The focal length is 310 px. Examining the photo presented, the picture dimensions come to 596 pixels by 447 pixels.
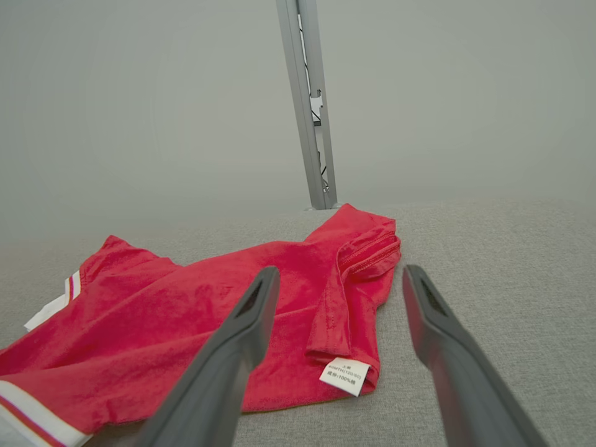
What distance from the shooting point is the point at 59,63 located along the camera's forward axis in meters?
0.715

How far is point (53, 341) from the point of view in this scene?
261mm

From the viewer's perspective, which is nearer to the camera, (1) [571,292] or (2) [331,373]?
(2) [331,373]

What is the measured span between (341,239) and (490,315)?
0.143 meters

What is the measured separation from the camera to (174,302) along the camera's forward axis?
0.268m

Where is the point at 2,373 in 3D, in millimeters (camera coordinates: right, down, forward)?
(-227, 116, 244)

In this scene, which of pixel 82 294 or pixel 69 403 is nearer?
pixel 69 403

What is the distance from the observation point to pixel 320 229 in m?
0.322

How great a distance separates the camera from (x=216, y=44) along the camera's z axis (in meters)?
0.652

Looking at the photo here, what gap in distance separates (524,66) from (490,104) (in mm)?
88

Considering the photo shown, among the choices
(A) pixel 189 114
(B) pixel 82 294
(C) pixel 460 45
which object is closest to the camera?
(B) pixel 82 294

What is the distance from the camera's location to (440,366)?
6.9 cm

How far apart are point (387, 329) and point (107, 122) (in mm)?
791

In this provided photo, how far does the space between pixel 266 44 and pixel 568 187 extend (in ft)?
2.475

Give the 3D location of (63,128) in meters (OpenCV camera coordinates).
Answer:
(-0.542, -0.219, 0.784)

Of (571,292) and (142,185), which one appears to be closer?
(571,292)

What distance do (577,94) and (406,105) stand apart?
0.353m

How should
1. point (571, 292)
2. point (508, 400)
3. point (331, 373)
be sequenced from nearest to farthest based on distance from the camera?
point (508, 400)
point (331, 373)
point (571, 292)

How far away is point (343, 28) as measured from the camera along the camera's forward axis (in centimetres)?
60.9

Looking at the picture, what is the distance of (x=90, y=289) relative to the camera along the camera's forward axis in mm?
287

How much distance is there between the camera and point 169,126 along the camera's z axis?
2.439 ft

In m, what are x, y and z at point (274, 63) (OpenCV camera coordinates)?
(-0.047, -0.322, 0.650)

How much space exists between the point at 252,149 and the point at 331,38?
0.926 feet
